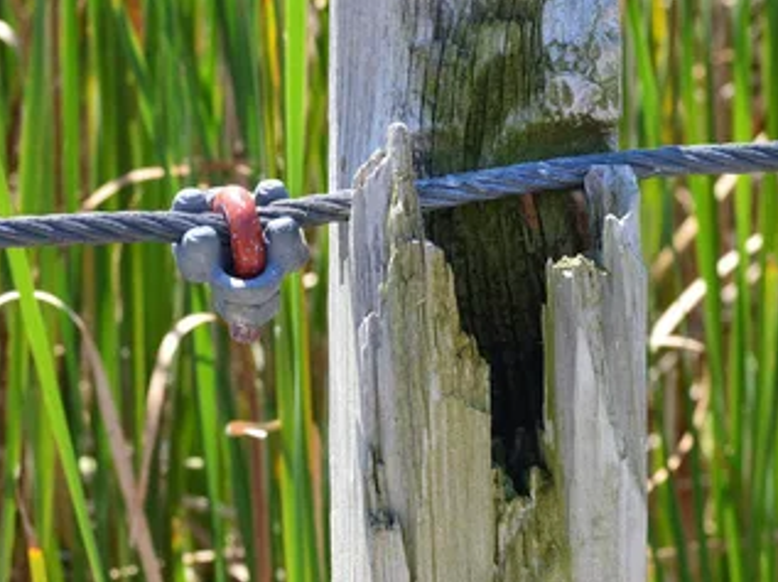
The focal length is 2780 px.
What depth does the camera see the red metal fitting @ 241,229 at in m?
From the lens, the red metal fitting @ 241,229 is about 1.6 m away.
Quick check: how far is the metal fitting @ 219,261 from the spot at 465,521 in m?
The 3D distance between the metal fitting @ 219,261 and the spot at 465,521 comes to 0.2 m.
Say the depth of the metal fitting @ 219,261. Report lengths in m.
The distance between the lens and the metal fitting @ 219,261 is 1.6 m.
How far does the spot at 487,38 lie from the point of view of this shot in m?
Measured from the camera, the spot at 487,38 is 1.6 m away.
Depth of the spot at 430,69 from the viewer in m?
The depth of the spot at 430,69 is 1.6 m.
